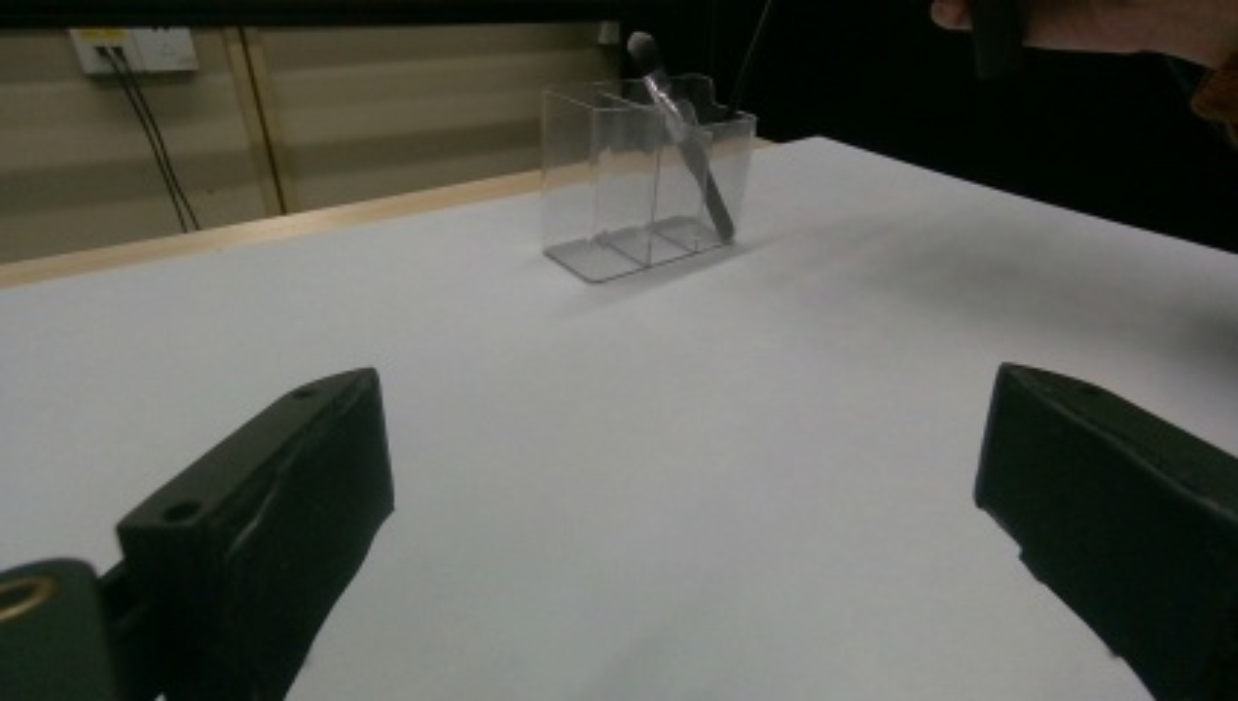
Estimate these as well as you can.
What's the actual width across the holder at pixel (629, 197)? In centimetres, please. 12.9 centimetres
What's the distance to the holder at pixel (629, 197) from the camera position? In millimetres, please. 359 millimetres
